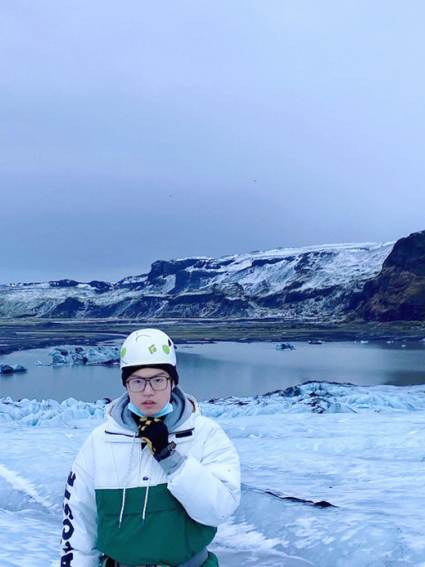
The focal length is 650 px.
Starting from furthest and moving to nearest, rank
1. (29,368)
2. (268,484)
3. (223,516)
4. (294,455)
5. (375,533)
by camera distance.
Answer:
(29,368), (294,455), (268,484), (375,533), (223,516)

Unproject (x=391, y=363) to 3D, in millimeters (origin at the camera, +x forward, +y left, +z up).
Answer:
(71668, -19125, -9061)

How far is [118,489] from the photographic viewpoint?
8.39 feet

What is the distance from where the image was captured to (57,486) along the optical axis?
11368 millimetres

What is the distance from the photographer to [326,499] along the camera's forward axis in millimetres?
9802

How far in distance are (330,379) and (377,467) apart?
4708 cm

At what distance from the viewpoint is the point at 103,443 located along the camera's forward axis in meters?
2.62

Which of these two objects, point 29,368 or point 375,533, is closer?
point 375,533

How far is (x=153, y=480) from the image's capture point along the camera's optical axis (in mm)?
2550

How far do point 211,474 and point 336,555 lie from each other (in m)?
5.89

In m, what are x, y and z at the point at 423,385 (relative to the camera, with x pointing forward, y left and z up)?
(38.75, -12.23, -6.21)

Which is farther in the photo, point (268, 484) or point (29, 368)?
point (29, 368)

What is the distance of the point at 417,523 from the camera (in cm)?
800

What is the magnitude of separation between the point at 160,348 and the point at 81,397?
4990 cm

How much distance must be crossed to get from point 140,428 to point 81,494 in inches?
17.9

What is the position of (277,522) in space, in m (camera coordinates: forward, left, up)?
(8.94, -0.92, -3.41)

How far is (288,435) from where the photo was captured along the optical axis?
1715 centimetres

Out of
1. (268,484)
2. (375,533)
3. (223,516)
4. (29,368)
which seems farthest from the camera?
(29,368)

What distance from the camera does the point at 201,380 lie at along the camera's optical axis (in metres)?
60.9

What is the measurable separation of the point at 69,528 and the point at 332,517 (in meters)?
6.69

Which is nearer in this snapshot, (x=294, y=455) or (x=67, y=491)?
(x=67, y=491)

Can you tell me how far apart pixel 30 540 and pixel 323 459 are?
694 centimetres

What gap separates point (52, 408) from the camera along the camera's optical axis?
33015 mm
